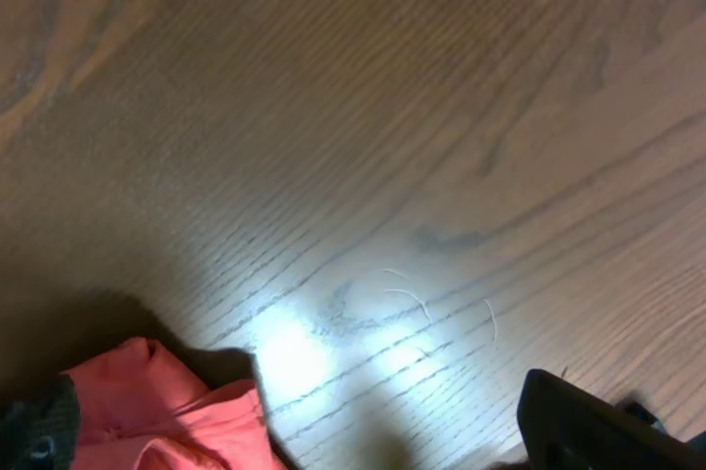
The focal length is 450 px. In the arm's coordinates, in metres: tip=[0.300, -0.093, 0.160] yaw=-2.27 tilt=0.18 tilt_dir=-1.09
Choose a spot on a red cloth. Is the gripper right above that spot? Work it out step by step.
Red cloth: pixel (171, 434)
Going straight down, the gripper lands at: (276, 229)
Offset right in the image ≈ -0.065 m
Offset up in the image ≈ -0.119 m
Image right, in the arm's axes = (cos(yaw), sin(yaw)) = (cos(-2.27), sin(-2.27)) = (-0.644, -0.765)
Image up, in the arm's axes = (-sin(yaw), cos(yaw)) = (0.765, -0.644)
Move = offset right · image right + offset up · image up = -0.065 · (-0.644, -0.765) + (-0.119) · (0.765, -0.644) = (-0.049, 0.126) m
Target = tip + move = (0.300, -0.093) + (-0.049, 0.126) = (0.251, 0.033) m
Distance to move = √((-0.049)² + 0.126²) = 0.135 m
Lined up (within 0.02 m)? 0.135 ≥ 0.02, so no
